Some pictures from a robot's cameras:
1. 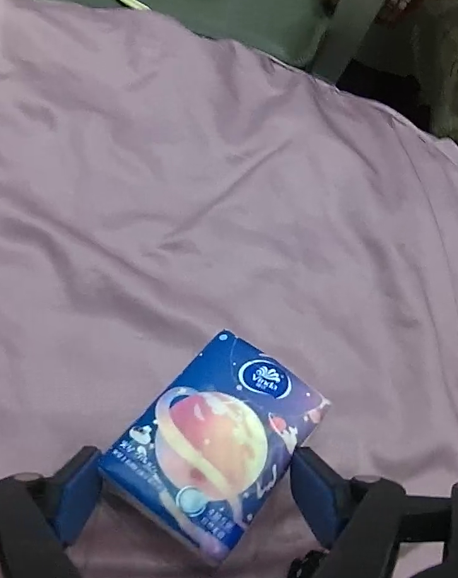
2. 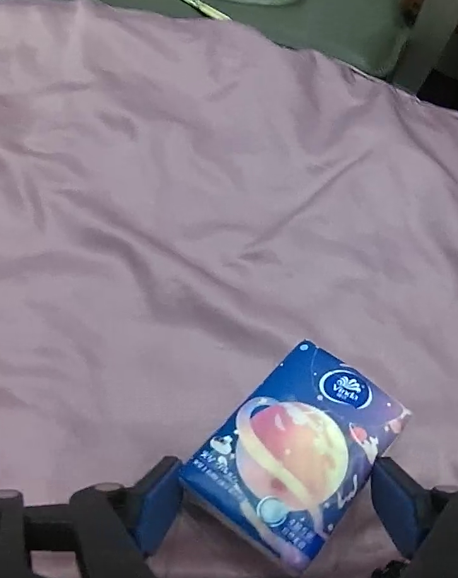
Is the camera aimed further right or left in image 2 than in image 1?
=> left
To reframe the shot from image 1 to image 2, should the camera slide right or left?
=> left
